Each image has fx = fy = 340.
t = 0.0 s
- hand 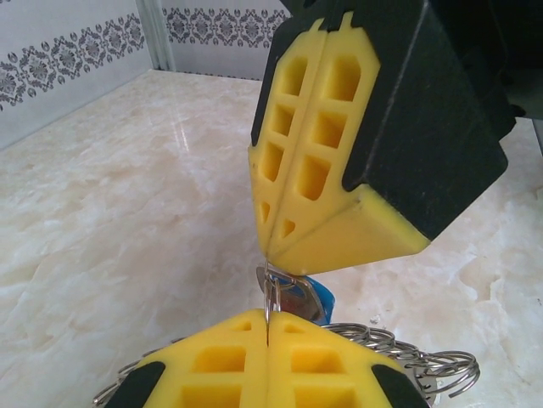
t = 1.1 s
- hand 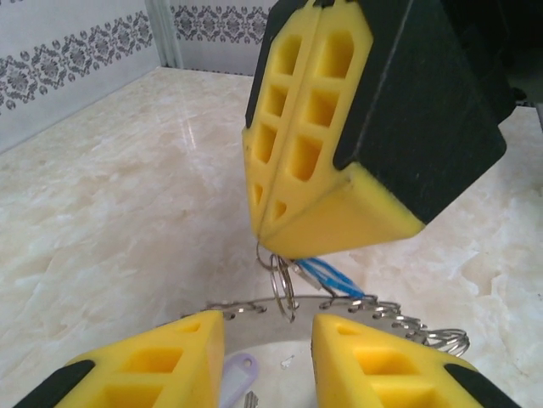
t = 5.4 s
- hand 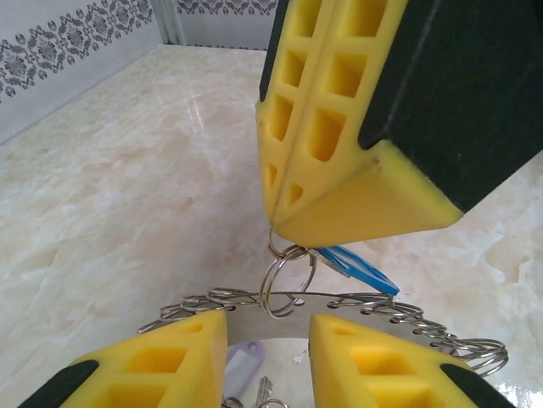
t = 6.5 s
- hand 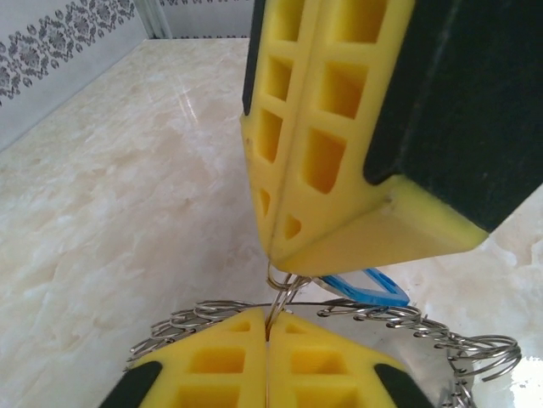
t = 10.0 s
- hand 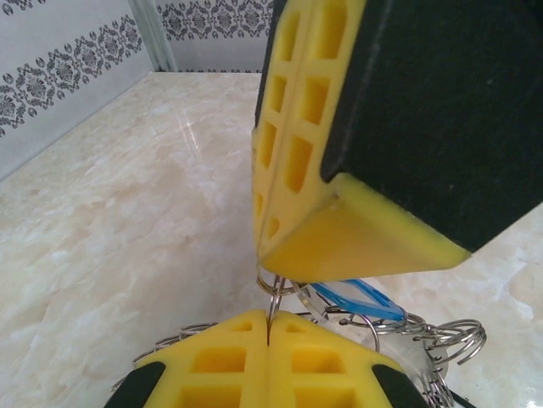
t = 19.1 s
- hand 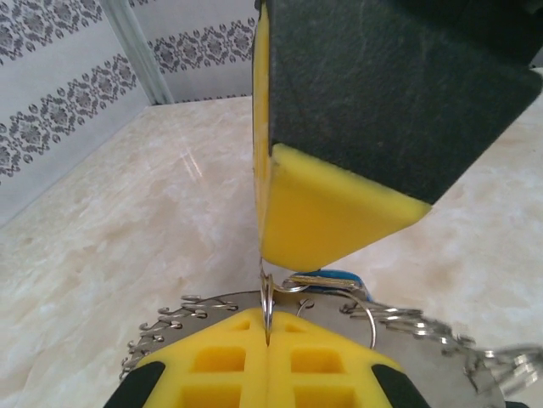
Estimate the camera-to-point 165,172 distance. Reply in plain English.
The depth is 0.460 m.
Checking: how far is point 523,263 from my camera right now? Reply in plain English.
Somewhere near 0.227 m.
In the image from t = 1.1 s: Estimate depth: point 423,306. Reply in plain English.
Depth: 0.260 m.
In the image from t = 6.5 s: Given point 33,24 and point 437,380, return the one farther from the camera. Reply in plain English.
Point 33,24, by depth.
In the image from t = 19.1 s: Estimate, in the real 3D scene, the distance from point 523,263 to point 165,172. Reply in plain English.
Best guess: 0.402 m.
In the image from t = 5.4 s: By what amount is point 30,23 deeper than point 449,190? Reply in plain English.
My estimate is 0.450 m.
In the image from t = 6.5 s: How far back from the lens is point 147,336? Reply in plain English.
It's 0.252 m away.
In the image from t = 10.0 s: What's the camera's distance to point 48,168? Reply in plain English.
Somewhere near 0.480 m.
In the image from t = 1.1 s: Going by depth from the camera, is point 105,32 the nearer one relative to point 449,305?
No.
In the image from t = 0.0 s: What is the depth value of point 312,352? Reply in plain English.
About 0.072 m.
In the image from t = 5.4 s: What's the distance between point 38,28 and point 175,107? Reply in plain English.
About 0.267 m, straight-line.
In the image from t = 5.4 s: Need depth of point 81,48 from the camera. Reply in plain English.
Its depth is about 0.595 m.
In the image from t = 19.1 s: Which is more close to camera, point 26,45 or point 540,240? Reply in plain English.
Point 540,240, it seems.
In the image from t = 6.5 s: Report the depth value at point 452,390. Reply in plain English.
Close to 0.184 m.
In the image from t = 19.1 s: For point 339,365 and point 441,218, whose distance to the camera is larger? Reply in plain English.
That would be point 441,218.
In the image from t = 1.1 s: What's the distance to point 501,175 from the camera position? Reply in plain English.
It's about 0.374 m away.
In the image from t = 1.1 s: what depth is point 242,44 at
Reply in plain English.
Approximately 0.708 m.
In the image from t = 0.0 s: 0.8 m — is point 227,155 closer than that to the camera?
Yes.
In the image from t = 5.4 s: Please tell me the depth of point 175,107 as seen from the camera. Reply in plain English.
0.500 m or so.
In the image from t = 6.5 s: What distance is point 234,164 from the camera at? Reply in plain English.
It's roughly 0.368 m from the lens.
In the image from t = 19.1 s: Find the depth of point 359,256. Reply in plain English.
About 0.269 m.
